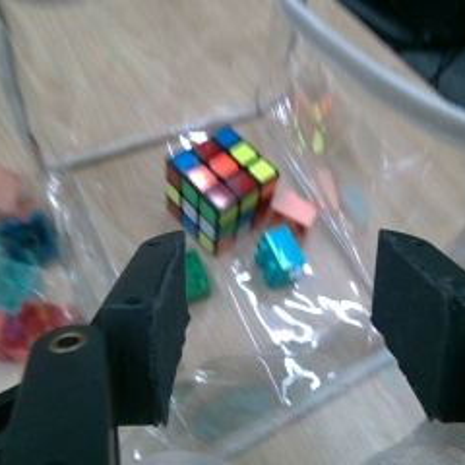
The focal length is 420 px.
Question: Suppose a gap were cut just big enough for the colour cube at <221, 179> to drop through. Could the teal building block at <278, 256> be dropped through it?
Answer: yes

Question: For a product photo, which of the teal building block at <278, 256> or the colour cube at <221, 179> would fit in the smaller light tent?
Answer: the teal building block

